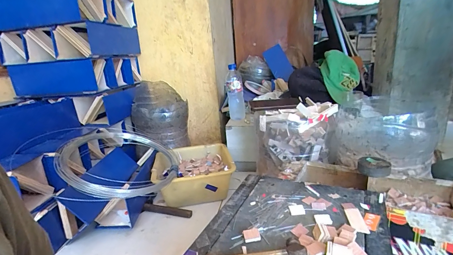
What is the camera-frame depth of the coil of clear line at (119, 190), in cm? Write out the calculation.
Edge pixels: (54, 162), (178, 162)
Real span parallel to the image plane ≈ 40.5 cm
Apparent span = 178 - 54 = 124 px
Focal length ≈ 260 px
Depth = focal length · real span / apparent span = 260 · 40.5 / 124 = 84.9 cm
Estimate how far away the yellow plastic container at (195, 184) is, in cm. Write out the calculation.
Edge pixels: (151, 170), (235, 170)
Real span parallel to the image plane ≈ 31.0 cm
Apparent span = 235 - 151 = 84 px
Depth = focal length · real span / apparent span = 260 · 31.0 / 84 = 96.0 cm
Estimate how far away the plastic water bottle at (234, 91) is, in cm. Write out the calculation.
Edge pixels: (231, 63), (238, 120)
Real span parallel to the image plane ≈ 23.5 cm
Apparent span = √((238 - 231)² + (120 - 63)²) = 57 px
Depth = focal length · real span / apparent span = 260 · 23.5 / 57 = 107.2 cm
